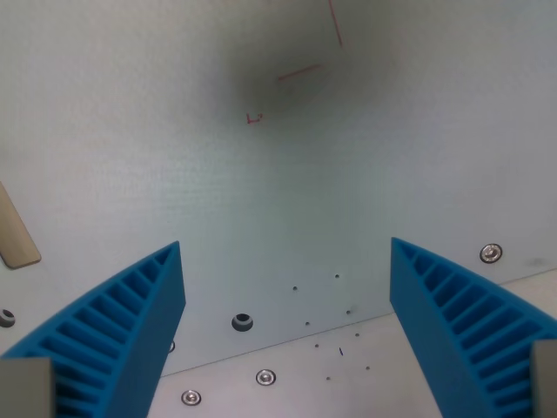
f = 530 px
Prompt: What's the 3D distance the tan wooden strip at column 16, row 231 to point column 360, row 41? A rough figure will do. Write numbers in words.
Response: Three hundred twenty-one millimetres.

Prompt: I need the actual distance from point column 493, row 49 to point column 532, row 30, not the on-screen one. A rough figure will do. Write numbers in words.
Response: Thirty millimetres.

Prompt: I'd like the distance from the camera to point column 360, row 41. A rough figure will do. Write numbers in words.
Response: Three hundred ninety-three millimetres.

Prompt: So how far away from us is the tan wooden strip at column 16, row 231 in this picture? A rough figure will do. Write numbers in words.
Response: Four hundred fifty millimetres.

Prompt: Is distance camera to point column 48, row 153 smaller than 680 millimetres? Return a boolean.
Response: True

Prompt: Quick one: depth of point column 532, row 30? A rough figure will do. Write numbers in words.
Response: Three hundred ninety-three millimetres.

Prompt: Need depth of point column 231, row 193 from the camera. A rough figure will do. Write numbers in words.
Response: Four hundred forty-two millimetres.

